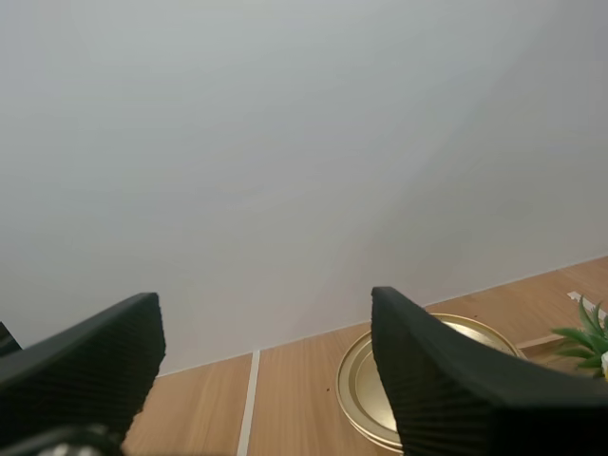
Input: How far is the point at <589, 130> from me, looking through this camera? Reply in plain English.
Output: Somewhere near 0.480 metres.
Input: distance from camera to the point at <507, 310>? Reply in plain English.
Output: About 0.498 metres from the camera.
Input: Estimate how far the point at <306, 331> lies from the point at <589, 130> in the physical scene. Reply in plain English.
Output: About 0.480 metres, straight-line.
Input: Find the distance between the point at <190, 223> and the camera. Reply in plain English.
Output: I'd say 0.506 metres.
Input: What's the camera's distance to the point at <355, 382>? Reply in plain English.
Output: Its depth is about 0.368 metres.
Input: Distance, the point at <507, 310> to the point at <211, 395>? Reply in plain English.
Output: About 0.427 metres.
